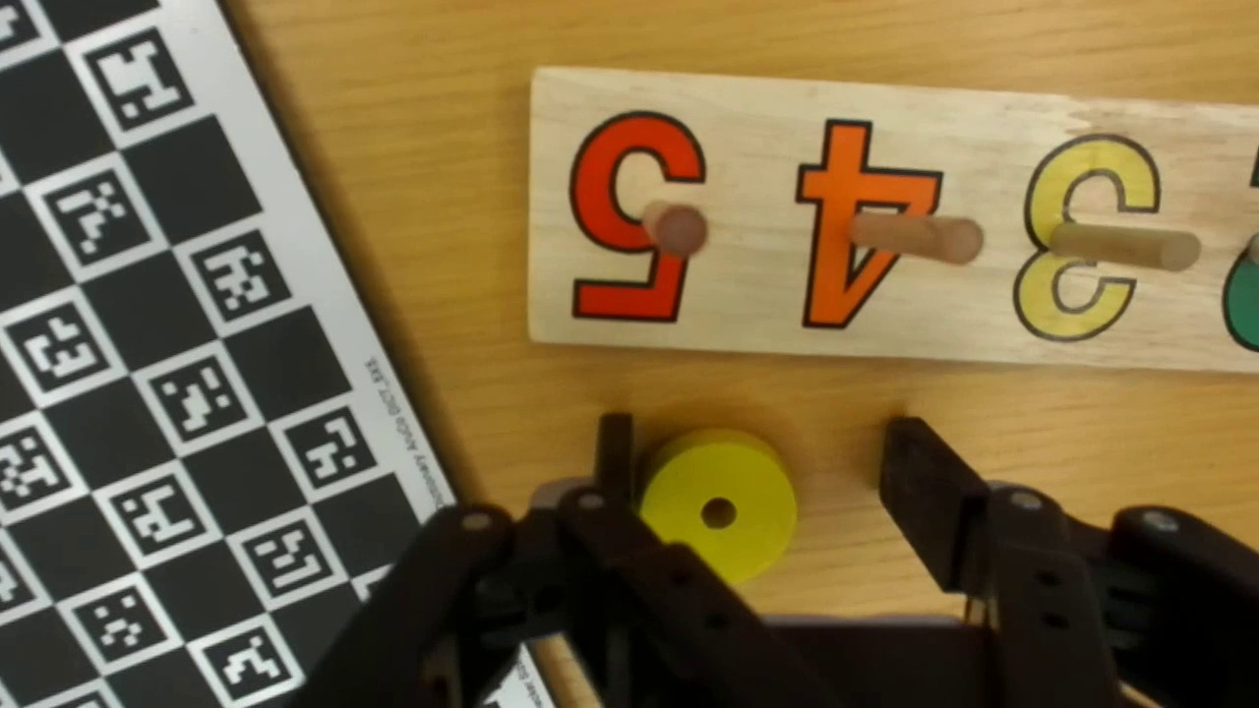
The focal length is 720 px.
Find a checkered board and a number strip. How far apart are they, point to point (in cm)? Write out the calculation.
Checkered board: at (202, 392), depth ≈ 15.1 cm
Number strip: at (988, 186), depth ≈ 14.3 cm
Gap in the image plane ≈ 16.5 cm
Depth gap = 15.1 - 14.3 = 0.8 cm
Distance = sqrt(gap in the image plane^2 + depth gap^2) = sqrt(16.5^2 + 0.8^2) = 16.5 cm
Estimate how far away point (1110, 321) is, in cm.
15.1
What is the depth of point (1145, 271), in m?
0.148
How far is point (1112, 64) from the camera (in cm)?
14.8
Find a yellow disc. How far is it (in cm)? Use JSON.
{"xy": [725, 537], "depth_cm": 16.3}
